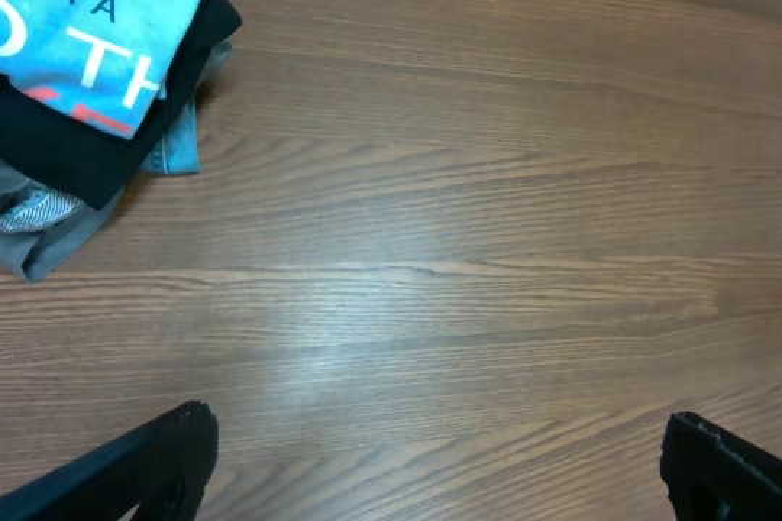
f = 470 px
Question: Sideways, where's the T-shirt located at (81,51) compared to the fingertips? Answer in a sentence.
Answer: My estimate is 20.4cm to the left.

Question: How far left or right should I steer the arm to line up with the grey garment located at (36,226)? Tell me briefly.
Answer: Looks like 27.2cm to the left.

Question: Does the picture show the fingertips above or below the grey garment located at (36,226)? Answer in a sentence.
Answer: The fingertips appear below the grey garment located at (36,226) in the picture.

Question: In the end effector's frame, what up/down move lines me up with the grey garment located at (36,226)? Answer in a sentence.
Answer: Move the gripper 4.4cm down.

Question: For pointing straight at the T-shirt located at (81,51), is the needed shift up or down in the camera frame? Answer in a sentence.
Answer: Nudge it up.

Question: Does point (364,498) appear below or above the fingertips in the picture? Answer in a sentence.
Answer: Point (364,498) appears below the fingertips in the picture.

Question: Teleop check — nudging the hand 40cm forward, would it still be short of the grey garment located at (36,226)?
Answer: nope

